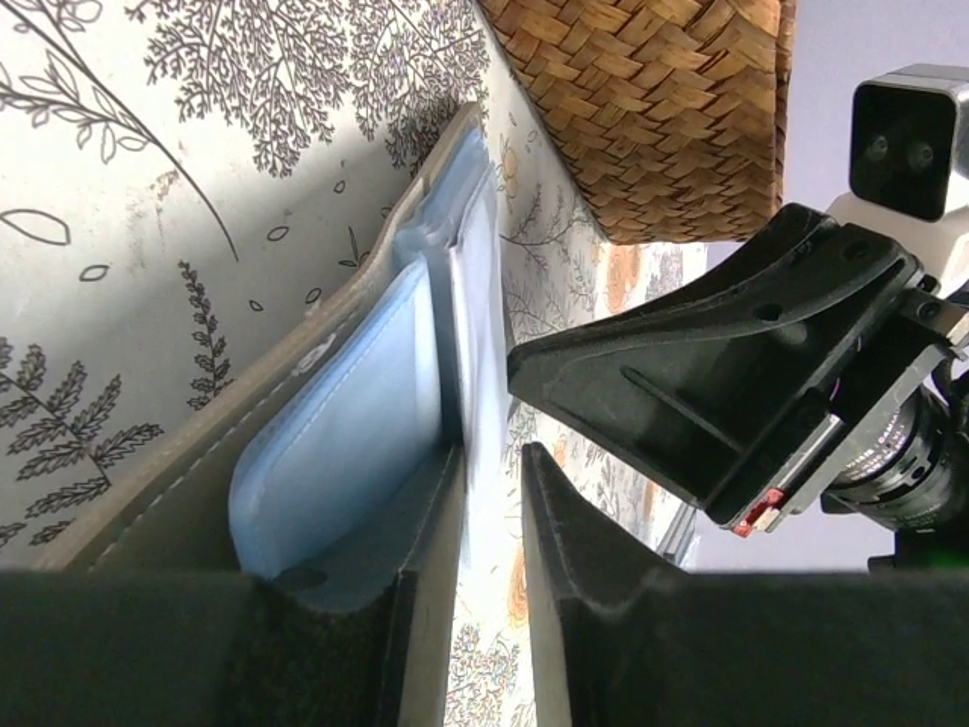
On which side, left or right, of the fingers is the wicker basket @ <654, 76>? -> right
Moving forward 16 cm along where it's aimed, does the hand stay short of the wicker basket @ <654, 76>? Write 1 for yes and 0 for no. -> 0
